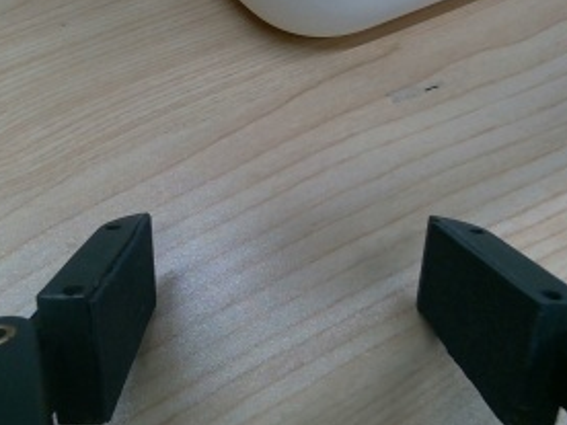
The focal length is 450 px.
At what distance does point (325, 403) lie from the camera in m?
0.098

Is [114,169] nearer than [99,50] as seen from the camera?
Yes

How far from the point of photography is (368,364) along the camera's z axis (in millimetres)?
103

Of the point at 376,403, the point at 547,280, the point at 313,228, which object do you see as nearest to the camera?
the point at 547,280

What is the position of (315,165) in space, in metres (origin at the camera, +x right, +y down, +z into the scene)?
(0.009, -0.014, 0.130)

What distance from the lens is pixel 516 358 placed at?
68 millimetres

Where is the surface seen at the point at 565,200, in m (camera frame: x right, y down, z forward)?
(0.078, -0.003, 0.131)

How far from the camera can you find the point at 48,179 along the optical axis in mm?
120

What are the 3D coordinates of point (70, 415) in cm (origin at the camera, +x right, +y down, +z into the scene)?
(-3.3, 3.1, 6.5)

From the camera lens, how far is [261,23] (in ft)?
0.523

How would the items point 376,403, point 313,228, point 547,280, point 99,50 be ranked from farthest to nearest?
point 99,50, point 313,228, point 376,403, point 547,280

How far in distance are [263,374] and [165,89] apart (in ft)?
0.304

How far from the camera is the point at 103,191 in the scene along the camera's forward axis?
12.0 cm

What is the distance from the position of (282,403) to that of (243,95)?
3.61 inches

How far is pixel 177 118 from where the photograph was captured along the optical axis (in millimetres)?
135

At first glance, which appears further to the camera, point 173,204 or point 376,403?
point 173,204

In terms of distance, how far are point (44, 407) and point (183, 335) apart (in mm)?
55

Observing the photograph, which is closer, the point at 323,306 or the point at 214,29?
the point at 323,306

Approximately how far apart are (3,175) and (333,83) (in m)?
0.104

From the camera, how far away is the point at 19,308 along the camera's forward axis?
101mm

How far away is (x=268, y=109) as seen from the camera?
0.139 m

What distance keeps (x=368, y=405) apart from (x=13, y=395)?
2.88 inches

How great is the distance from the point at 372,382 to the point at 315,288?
2.5cm
